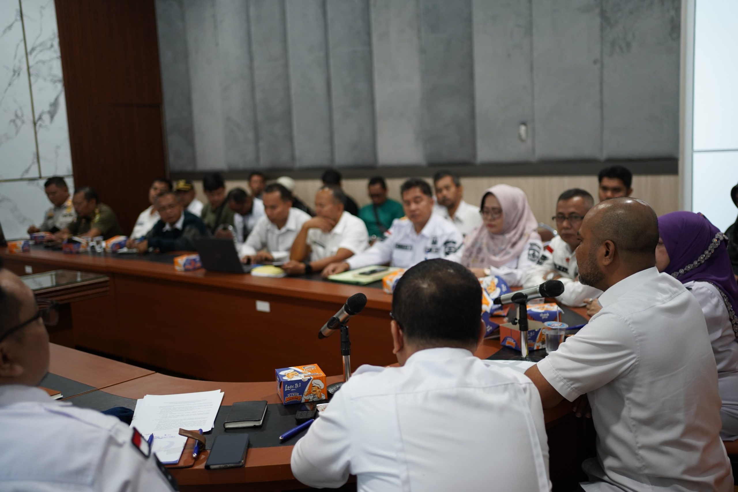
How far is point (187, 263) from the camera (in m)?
3.947
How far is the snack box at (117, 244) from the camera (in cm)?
498.0
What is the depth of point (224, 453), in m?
1.447
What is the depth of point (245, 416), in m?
1.650
